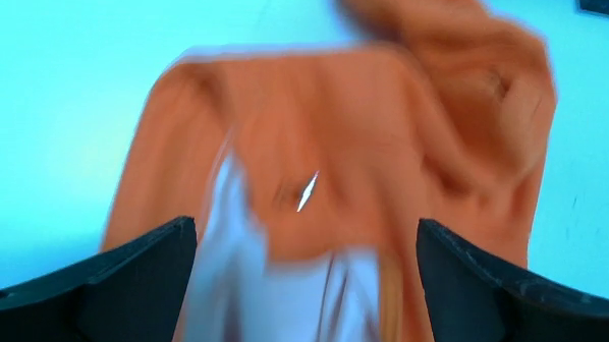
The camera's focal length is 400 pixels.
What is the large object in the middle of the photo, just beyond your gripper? A rumpled orange-brown cloth
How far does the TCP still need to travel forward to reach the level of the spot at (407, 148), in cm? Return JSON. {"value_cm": 13.9}
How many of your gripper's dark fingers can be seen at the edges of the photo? Two
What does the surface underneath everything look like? It is a plain, smooth, light blue or turquoise surface.
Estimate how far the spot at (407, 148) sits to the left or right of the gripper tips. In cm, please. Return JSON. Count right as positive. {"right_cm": 7.5}
